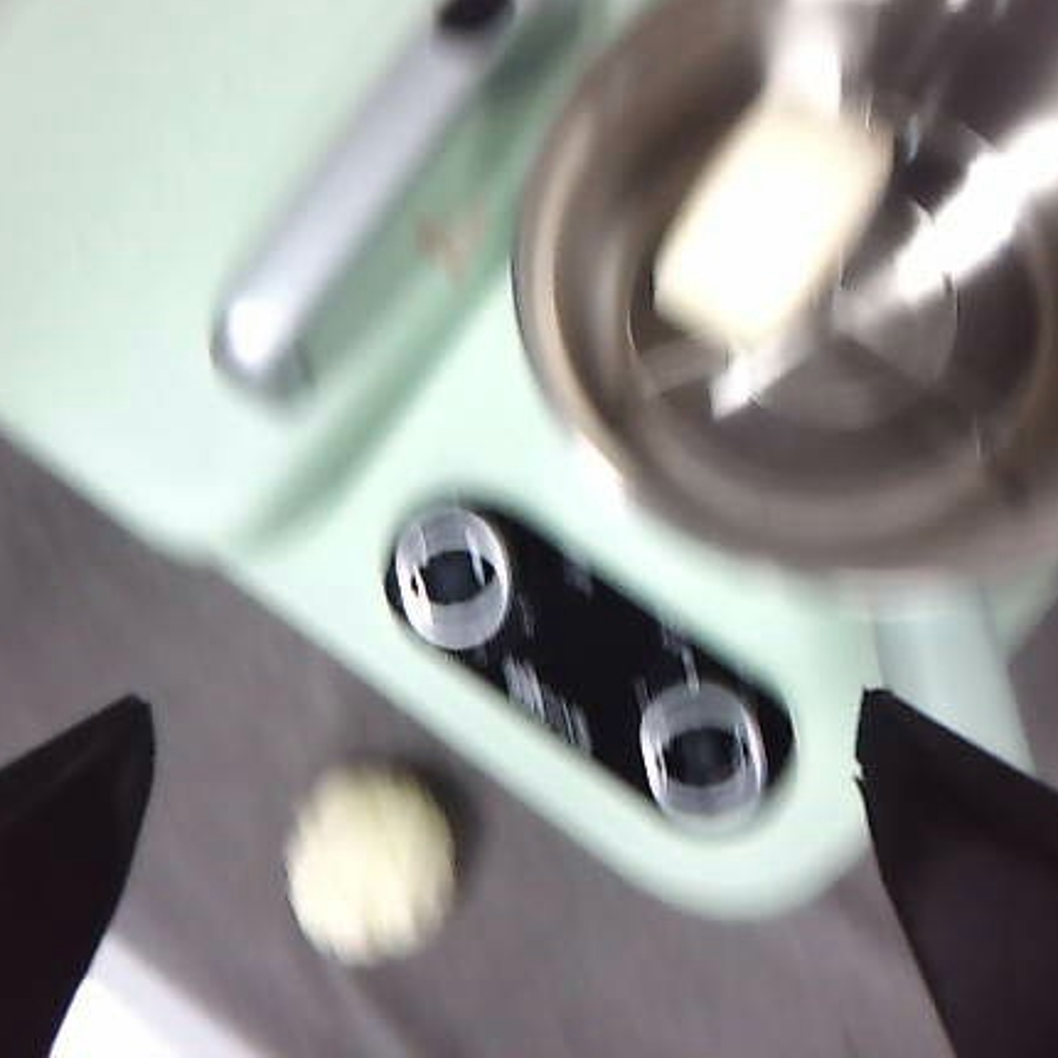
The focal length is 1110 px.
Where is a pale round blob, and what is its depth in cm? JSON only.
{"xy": [372, 864], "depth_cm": 35.5}
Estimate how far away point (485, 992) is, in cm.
37.6
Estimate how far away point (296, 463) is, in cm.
30.8
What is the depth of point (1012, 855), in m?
0.090
